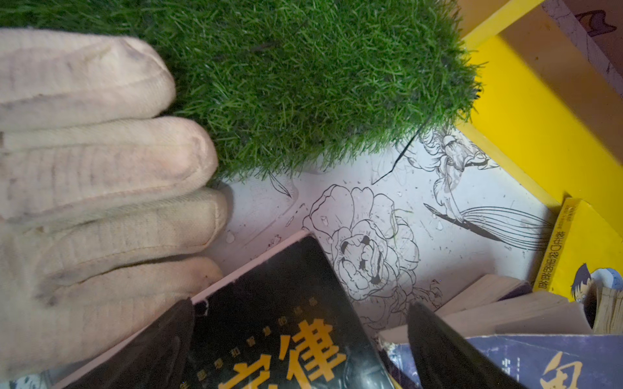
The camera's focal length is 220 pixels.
With col = int(2 * x / width), which index would the beige glove at (101, 169) get, column 0 or column 1? Answer: column 0
From the camera's viewpoint, would 'go left of the beige glove at (101, 169)' be a good hint for finding the black antler book at (269, 320)? Answer: no
Turn the image upside down: which of the black antler book at (269, 320) or the beige glove at (101, 169) would now appear higher? Answer: the black antler book
